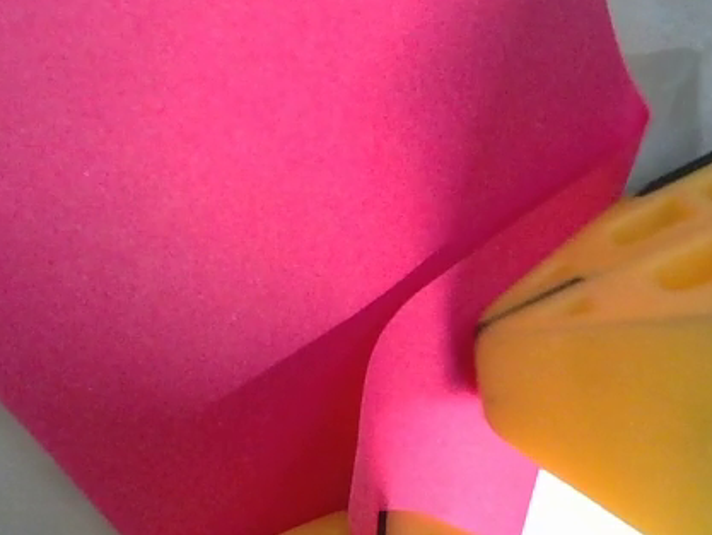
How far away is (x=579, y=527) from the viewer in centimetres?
12.2

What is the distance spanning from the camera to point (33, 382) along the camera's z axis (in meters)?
0.066

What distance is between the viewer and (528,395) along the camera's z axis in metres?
0.084

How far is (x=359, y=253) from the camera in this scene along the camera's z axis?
84mm

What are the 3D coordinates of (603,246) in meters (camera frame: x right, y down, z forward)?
(0.035, -0.003, 0.094)

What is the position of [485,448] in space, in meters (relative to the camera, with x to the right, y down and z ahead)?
(0.020, 0.028, 0.101)

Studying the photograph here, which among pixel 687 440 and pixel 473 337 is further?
pixel 473 337

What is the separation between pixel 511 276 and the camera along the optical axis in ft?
0.320

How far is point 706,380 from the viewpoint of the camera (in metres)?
0.064

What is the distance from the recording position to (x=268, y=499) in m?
0.083

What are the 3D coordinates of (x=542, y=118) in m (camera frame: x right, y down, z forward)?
(0.027, -0.021, 0.097)

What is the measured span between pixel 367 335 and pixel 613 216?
0.044 m

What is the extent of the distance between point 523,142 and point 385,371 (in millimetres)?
38

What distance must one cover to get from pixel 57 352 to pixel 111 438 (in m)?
0.011

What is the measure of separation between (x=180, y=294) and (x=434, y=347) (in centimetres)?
3.6

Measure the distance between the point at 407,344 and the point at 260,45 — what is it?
4.2cm

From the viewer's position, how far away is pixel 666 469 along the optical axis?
0.070 m

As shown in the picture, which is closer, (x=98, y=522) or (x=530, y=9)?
(x=98, y=522)

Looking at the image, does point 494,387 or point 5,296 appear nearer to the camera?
point 5,296

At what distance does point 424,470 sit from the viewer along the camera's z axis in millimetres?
94
